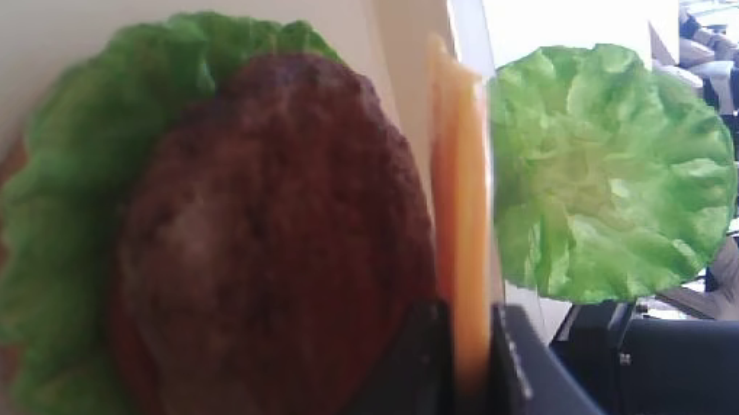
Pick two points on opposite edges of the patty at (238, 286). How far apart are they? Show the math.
Actual size ≈ 7.7 cm
Edge pixels: (136, 396), (391, 124)
Size in the image = √((391 − 136)² + (396 − 124)²) = 373 px
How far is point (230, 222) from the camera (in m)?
0.12
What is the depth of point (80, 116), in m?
0.12
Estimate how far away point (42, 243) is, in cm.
11.6
